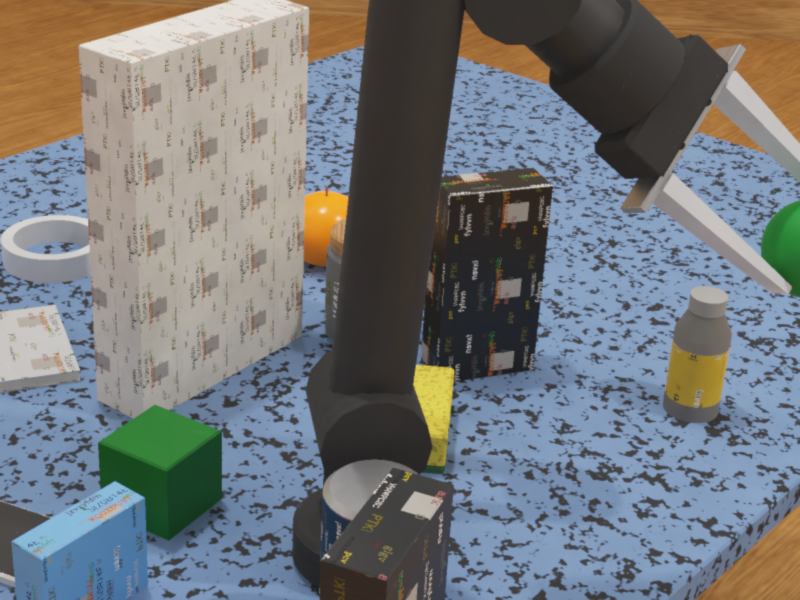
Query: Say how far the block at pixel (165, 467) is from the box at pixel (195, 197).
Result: 0.7 feet
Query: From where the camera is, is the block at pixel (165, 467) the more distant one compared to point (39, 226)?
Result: no
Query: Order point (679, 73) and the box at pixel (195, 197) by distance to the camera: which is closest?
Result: point (679, 73)
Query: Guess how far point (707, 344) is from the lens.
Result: 3.9 feet
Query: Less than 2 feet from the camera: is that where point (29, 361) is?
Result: no
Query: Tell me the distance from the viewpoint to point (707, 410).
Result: 4.0 feet
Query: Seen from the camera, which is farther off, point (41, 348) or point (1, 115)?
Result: point (1, 115)
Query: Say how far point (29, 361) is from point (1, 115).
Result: 8.6 feet
